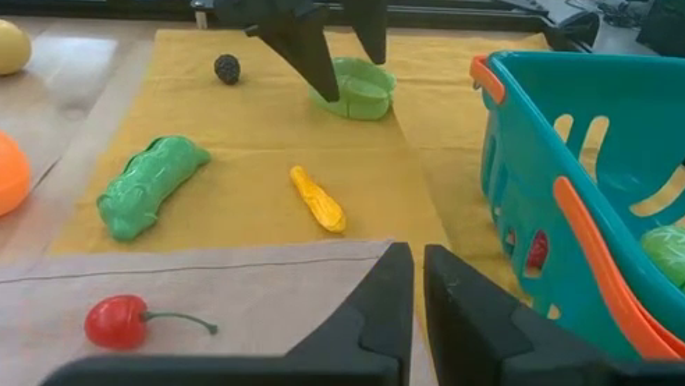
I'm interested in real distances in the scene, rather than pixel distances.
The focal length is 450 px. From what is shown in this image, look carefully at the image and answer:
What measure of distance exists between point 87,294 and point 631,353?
0.243 meters

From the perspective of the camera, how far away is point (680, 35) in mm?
2659

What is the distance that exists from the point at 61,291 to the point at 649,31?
11.871 ft

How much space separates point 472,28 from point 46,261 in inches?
19.71

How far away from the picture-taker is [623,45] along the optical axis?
2.886 m

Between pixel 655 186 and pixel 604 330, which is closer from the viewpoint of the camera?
pixel 604 330

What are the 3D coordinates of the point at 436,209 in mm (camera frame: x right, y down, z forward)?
(62, 11, 295)

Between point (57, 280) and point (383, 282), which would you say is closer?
point (383, 282)

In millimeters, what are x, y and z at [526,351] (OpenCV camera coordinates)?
(25, 21, 59)

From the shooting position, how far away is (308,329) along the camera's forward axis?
8.80 inches

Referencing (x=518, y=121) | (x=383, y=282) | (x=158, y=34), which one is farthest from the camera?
(x=158, y=34)

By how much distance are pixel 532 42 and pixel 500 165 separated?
0.348 m

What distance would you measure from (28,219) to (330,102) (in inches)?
8.39

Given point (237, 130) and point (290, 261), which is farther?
point (237, 130)

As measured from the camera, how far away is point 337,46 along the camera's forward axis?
19.34 inches

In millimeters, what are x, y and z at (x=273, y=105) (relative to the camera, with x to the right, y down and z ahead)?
(-57, -74, 387)

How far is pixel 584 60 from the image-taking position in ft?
0.914

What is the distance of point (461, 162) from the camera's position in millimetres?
335

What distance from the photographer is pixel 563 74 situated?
283mm

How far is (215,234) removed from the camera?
270 millimetres

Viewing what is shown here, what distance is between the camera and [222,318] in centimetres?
22.7

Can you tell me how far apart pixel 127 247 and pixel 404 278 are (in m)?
0.216

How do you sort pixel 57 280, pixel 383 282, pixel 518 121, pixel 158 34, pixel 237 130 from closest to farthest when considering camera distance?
1. pixel 383 282
2. pixel 518 121
3. pixel 57 280
4. pixel 237 130
5. pixel 158 34
